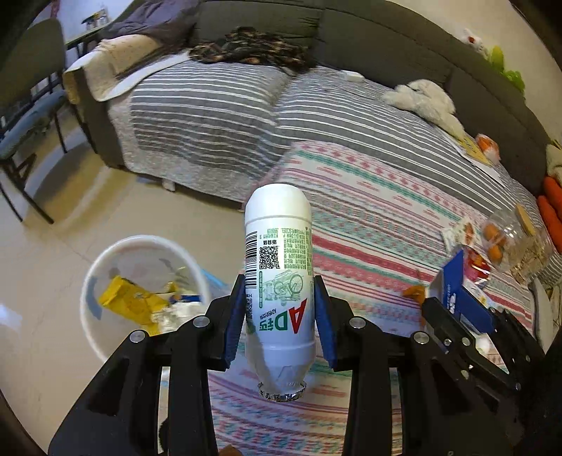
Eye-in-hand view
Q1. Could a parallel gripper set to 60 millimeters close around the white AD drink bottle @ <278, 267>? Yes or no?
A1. Yes

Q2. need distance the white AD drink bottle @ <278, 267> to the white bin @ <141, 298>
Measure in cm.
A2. 30.7 centimeters

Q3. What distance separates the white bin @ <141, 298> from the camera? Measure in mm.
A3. 284 millimeters

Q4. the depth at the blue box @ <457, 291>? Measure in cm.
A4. 12.0 centimeters

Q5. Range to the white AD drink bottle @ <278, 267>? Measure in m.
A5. 0.098 meters

